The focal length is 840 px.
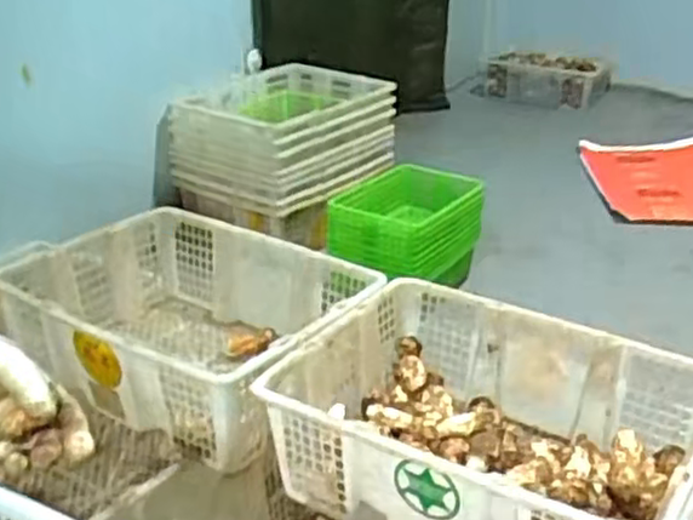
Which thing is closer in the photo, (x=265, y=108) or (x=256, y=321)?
(x=256, y=321)

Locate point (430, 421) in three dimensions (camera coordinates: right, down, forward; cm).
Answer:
(11.3, 21.5, 110.4)

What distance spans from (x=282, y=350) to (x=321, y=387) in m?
0.082

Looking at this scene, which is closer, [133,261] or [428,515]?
[428,515]

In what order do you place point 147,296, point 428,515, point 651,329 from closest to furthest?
point 428,515 < point 147,296 < point 651,329

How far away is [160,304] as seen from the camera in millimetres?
1521

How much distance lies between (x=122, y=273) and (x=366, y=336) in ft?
1.817

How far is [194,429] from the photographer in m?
1.090

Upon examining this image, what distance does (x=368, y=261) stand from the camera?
5.807ft

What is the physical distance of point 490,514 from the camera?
867 millimetres

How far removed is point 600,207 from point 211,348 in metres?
1.467

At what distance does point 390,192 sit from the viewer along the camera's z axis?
195.3 centimetres

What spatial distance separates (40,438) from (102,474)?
2.420 feet

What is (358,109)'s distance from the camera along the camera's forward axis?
7.174 ft

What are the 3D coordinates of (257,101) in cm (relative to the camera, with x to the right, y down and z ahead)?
(-25.5, -45.7, 244.6)

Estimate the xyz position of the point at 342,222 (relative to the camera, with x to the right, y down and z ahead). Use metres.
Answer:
(-0.008, -0.078, 1.763)

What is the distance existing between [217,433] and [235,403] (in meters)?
0.045

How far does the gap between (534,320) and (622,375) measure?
0.137m

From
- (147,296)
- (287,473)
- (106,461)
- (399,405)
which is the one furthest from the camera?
(147,296)

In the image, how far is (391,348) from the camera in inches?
47.95

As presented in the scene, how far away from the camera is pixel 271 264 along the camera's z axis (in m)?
1.377

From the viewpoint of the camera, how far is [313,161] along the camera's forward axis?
2055mm

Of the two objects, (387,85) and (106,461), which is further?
(387,85)
